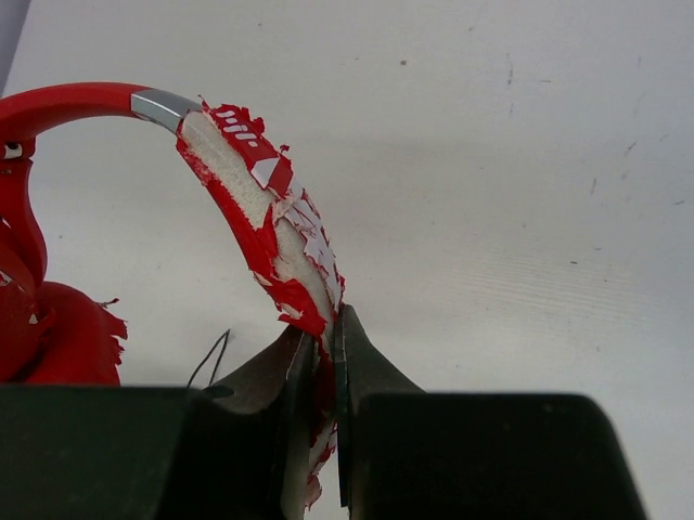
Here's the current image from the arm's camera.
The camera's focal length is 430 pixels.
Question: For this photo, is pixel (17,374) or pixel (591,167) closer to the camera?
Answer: In the depth comparison of pixel (17,374) and pixel (591,167), the closer one is pixel (17,374).

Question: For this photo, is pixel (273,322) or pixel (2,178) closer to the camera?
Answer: In the depth comparison of pixel (273,322) and pixel (2,178), the closer one is pixel (2,178).

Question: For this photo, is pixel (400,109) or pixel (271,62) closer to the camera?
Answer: In the depth comparison of pixel (400,109) and pixel (271,62), the closer one is pixel (400,109).

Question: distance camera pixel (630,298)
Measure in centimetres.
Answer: Pixel (630,298) is at a depth of 34.3cm.

